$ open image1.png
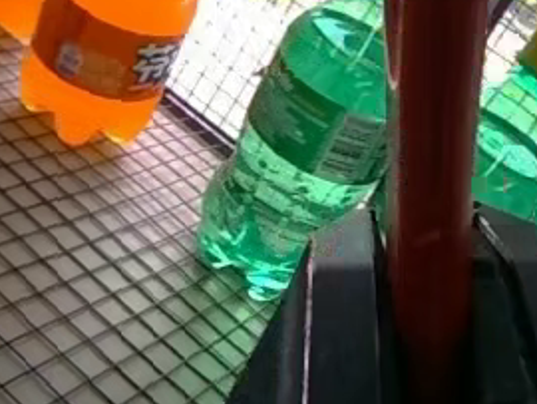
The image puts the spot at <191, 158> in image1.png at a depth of 40.3 centimeters.
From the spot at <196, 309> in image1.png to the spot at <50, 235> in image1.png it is 6.1 centimeters.
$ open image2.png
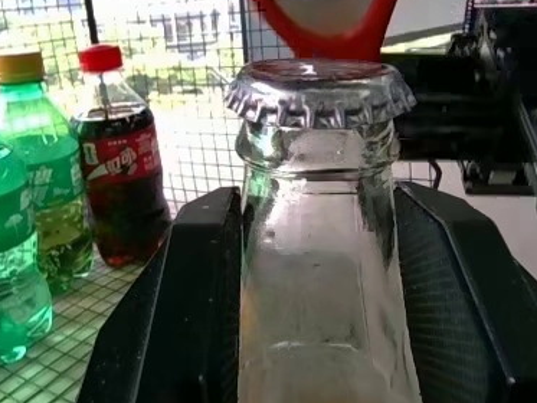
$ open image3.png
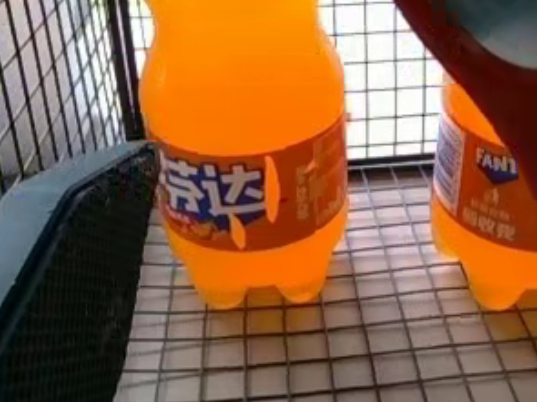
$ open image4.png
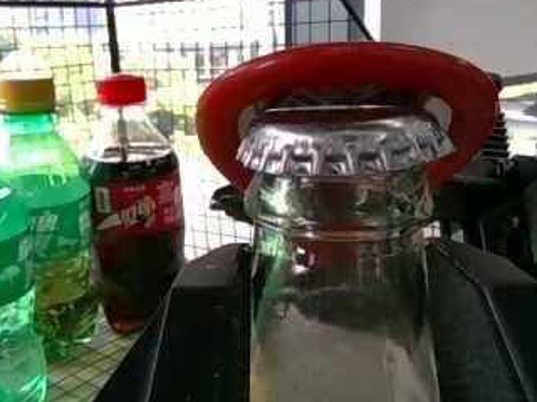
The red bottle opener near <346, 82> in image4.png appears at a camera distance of 9.1 centimeters.
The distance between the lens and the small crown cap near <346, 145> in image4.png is 8.4 centimeters.
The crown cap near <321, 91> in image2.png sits 8.6 centimeters from the camera.
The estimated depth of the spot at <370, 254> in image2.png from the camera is 9.8 centimeters.
